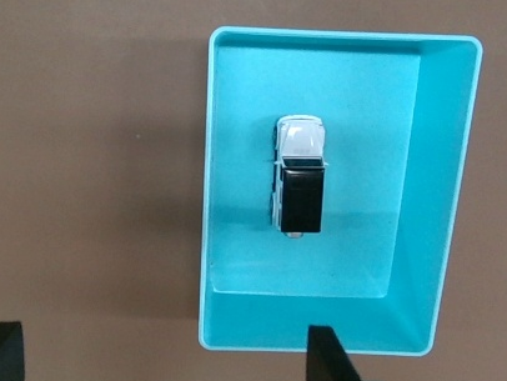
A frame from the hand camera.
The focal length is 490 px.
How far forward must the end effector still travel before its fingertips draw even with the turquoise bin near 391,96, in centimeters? The fingertips would draw even with the turquoise bin near 391,96 after a forward move of 37.6 cm.
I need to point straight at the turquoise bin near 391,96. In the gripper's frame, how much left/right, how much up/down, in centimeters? The in-plane displacement from the gripper axis to the turquoise bin near 391,96 amounts to 22.3 cm to the right and 8.8 cm up.
